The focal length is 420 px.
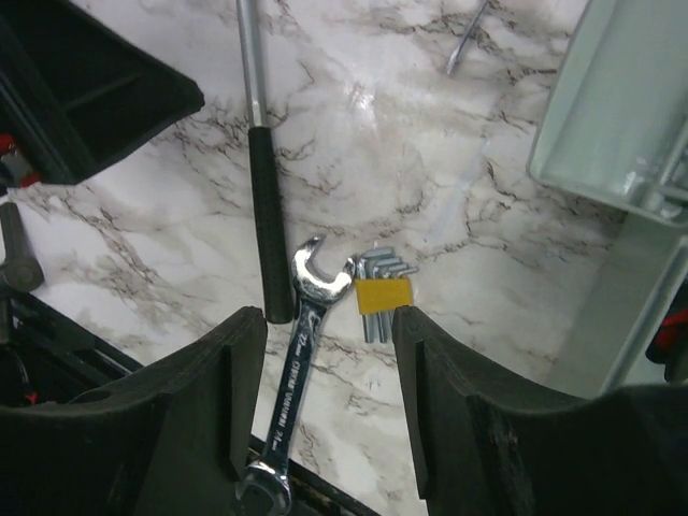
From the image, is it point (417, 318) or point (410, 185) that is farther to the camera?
point (410, 185)

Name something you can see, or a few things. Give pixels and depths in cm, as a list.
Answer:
- wrench (296, 376): 29.2 cm

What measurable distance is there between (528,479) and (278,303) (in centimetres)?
23.6

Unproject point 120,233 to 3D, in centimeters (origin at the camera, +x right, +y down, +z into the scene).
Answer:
(-17.5, -2.0, 32.4)

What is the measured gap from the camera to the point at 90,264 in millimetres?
339

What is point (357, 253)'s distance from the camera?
271 mm

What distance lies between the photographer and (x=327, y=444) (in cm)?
30.1

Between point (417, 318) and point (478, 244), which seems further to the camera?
point (478, 244)

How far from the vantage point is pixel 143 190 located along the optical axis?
0.312m

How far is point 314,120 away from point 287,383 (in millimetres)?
178

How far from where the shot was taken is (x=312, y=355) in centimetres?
28.8

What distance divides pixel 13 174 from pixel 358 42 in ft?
0.621

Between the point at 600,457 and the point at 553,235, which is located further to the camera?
the point at 553,235

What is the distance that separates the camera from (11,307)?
362 mm

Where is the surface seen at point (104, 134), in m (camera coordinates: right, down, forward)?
(-0.097, -0.050, 0.168)

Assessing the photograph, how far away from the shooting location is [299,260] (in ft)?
0.908

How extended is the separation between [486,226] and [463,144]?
4.9 centimetres

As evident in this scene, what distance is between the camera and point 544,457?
0.046 m
